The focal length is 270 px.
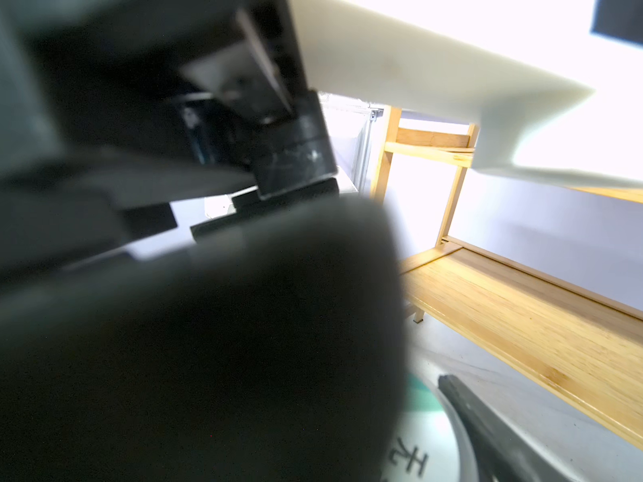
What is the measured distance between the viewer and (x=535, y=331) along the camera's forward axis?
0.281 m

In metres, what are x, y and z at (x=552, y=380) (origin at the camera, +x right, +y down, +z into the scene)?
(0.179, 0.101, 0.217)

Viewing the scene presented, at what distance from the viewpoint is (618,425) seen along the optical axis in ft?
0.630

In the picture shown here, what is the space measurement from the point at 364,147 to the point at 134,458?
0.845 m

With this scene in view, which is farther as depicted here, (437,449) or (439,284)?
(439,284)

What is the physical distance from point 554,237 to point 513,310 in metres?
0.329

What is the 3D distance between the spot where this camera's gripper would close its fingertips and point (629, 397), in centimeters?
27.7

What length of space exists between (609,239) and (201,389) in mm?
671

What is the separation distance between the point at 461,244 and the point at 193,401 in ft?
1.635

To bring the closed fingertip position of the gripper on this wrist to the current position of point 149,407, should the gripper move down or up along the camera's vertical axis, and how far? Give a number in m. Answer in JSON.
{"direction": "up", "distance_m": 0.035}

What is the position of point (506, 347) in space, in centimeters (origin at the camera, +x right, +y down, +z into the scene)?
(16.4, 8.8, 24.6)

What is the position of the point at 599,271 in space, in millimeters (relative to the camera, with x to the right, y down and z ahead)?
(488, 49, 489)

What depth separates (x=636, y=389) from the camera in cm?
22.7

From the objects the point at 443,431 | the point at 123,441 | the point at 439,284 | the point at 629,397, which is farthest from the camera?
the point at 439,284

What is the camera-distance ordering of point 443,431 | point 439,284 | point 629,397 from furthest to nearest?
1. point 439,284
2. point 629,397
3. point 443,431

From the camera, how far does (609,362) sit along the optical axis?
25.2 centimetres

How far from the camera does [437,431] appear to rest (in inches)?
2.22

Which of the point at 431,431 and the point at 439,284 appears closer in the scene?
the point at 431,431

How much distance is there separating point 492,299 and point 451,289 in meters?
0.046

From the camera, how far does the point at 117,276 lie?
2.6cm

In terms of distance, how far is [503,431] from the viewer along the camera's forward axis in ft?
0.230

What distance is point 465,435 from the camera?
0.233 ft

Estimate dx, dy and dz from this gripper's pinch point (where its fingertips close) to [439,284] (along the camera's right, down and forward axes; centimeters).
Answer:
(14.5, 0.1, 23.9)

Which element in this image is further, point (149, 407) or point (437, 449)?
point (437, 449)

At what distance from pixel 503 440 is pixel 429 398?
3.1cm

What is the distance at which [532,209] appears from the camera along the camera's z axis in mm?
546

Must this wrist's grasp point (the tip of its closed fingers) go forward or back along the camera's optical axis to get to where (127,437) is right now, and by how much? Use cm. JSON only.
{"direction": "back", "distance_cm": 7.3}
